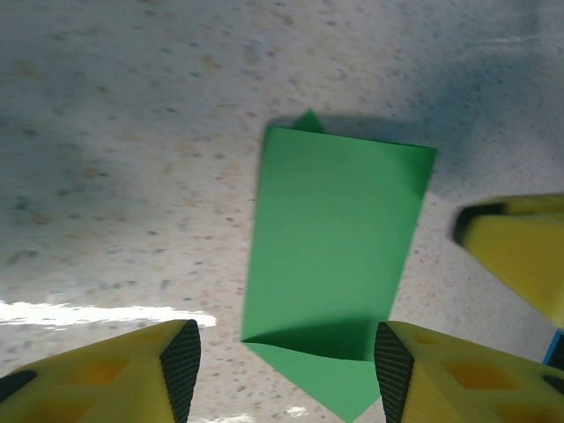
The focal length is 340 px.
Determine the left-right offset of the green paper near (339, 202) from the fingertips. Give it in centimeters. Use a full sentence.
The left/right gap between the gripper fingers and the green paper near (339, 202) measures 2.5 cm to the right.
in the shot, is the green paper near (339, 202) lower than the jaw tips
No.
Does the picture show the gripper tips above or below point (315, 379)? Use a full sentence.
The gripper tips appear above point (315, 379) in the picture.
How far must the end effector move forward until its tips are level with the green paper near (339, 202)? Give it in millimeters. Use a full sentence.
Along where the gripper points, the separation between its tips and the green paper near (339, 202) is 81 mm.
